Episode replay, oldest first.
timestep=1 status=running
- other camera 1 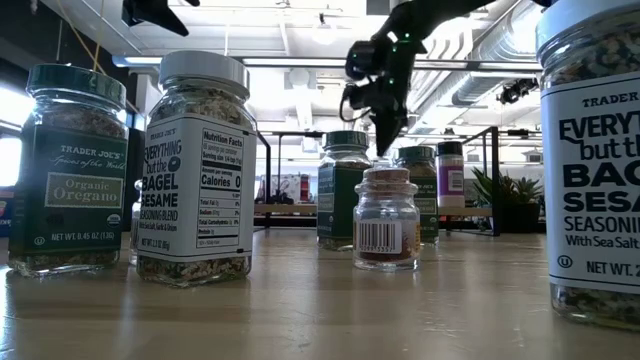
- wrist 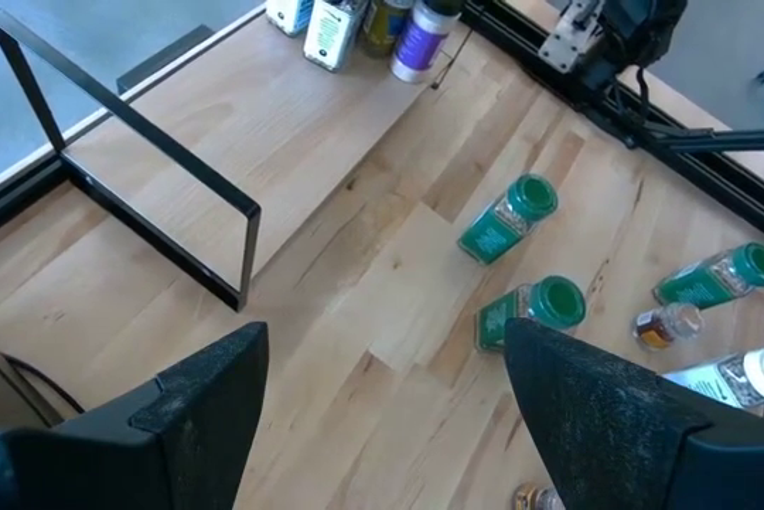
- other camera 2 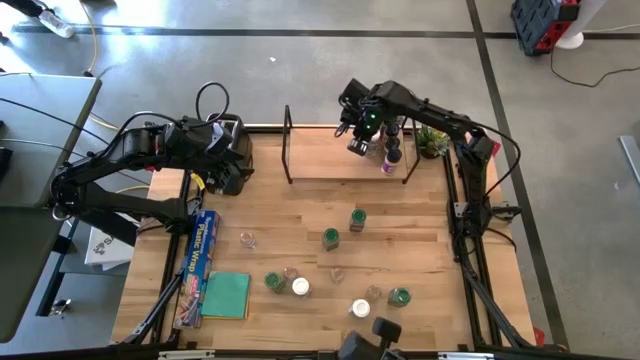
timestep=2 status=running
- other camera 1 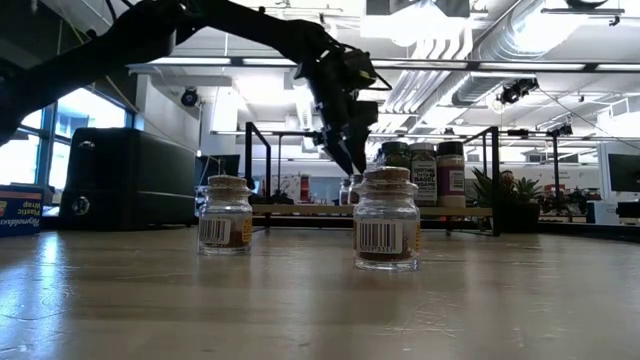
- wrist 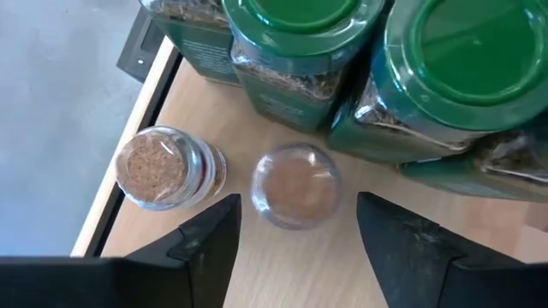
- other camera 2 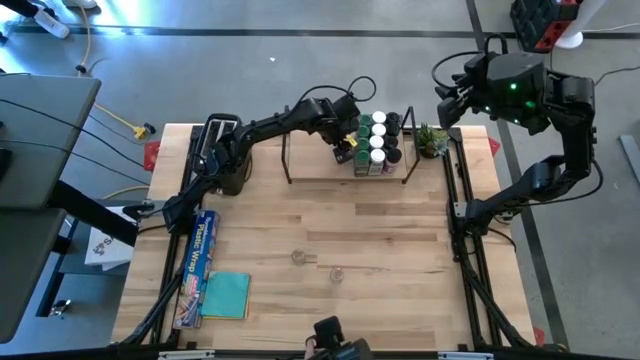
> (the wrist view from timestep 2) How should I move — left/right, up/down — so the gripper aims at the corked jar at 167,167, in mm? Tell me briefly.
54 millimetres to the left and 13 millimetres up, then it's aligned.
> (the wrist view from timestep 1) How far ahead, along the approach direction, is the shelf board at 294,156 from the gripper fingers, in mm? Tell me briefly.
Roughly 354 millimetres ahead of the tips.
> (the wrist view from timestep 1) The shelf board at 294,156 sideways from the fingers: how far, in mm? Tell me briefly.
It's 54 millimetres to the left.
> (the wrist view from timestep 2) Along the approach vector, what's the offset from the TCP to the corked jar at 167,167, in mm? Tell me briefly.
About 7 millimetres along the axis.
